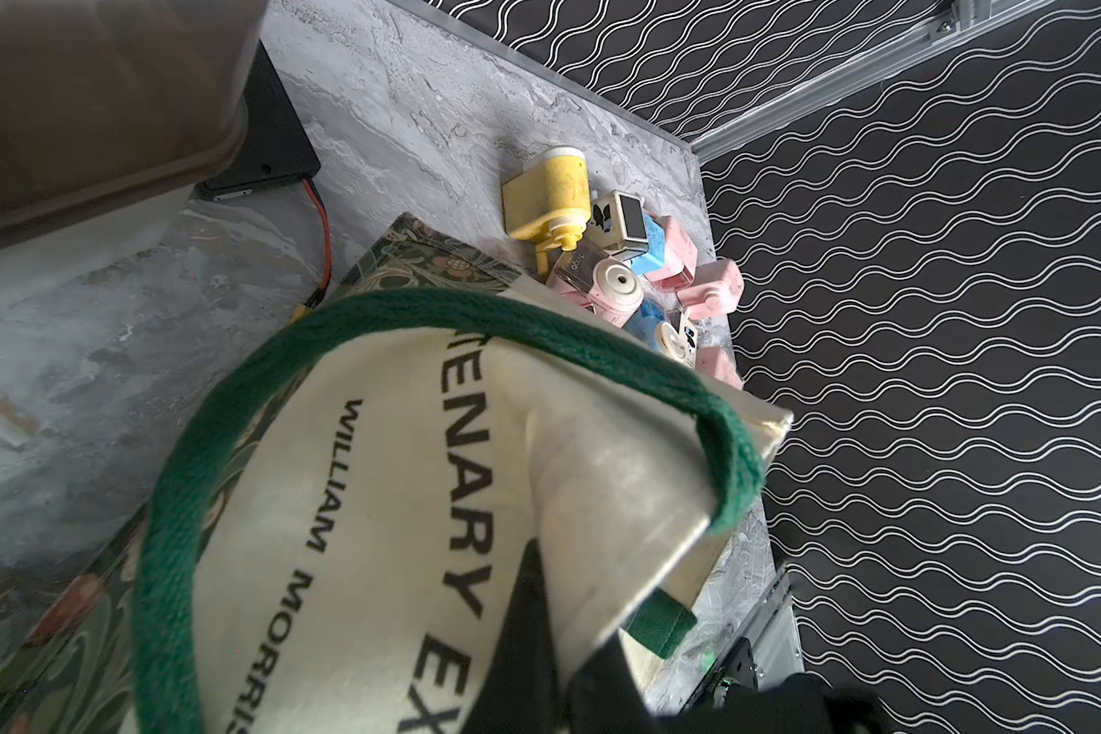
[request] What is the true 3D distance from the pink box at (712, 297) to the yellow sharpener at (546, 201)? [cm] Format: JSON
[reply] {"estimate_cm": 33.8}
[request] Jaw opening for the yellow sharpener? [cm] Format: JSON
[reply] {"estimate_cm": 8.9}
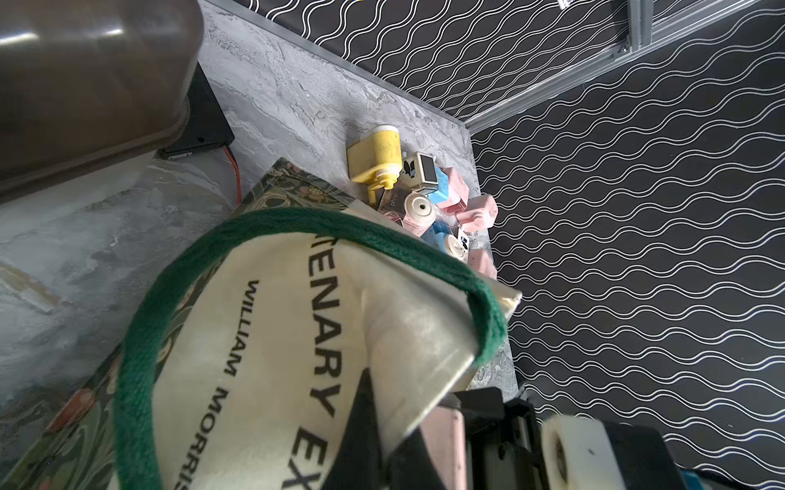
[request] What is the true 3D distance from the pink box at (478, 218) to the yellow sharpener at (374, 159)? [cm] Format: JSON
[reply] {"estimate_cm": 33.1}
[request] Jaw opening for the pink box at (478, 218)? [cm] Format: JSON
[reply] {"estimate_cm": 7.4}
